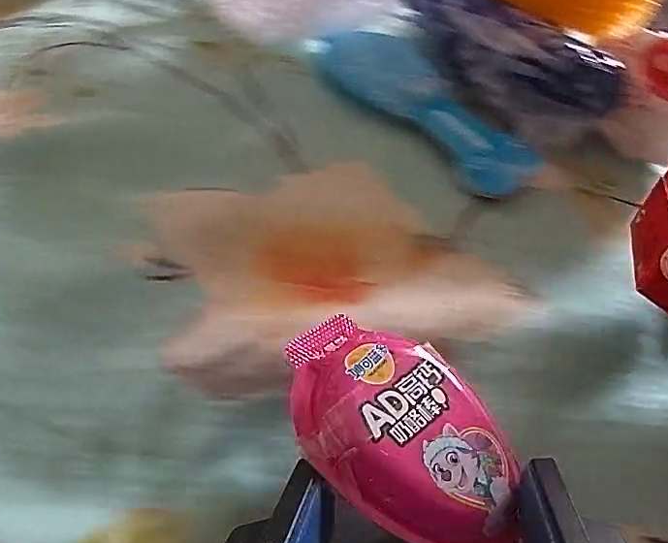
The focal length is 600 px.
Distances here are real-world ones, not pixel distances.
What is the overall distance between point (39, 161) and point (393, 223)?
0.380 ft

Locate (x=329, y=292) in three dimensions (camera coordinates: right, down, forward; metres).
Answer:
(-0.001, 0.006, 0.164)

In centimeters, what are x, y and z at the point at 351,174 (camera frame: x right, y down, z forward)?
(0.5, -3.3, 20.0)

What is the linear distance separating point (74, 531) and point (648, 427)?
15.7 cm

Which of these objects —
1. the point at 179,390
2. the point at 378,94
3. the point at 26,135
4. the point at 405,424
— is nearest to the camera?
the point at 405,424

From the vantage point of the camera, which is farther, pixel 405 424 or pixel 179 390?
pixel 179 390

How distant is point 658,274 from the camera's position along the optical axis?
0.14 m

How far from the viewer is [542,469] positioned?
0.345ft

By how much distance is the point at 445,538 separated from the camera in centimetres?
10.7

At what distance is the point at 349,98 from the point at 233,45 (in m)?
0.06

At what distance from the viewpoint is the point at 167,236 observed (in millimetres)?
165

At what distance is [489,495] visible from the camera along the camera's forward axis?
0.362 feet

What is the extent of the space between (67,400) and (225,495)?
0.04m

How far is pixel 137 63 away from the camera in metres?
0.21

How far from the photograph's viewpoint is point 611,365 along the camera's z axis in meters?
0.17

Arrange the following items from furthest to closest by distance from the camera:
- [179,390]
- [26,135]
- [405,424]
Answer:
[26,135]
[179,390]
[405,424]

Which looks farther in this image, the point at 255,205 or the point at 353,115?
the point at 353,115

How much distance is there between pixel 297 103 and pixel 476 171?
7.1 cm

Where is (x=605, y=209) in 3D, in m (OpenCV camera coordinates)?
(0.107, -0.026, 0.222)

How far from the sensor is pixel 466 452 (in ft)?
0.38

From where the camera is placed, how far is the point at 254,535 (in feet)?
0.30

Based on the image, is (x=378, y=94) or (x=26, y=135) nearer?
(x=26, y=135)

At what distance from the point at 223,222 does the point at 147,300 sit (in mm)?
35
